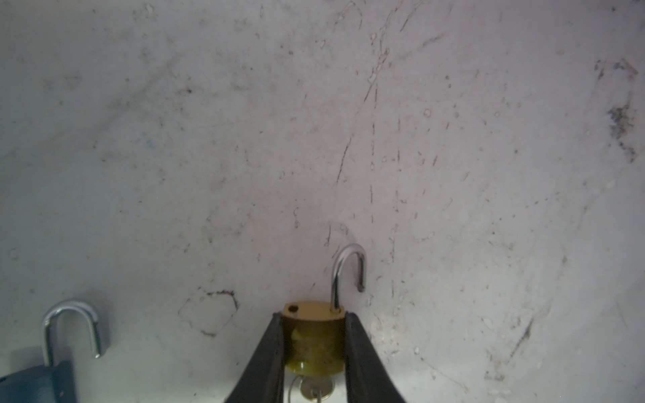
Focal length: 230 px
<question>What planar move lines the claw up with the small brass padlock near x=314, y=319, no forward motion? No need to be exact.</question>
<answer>0 cm to the left, 1 cm up</answer>
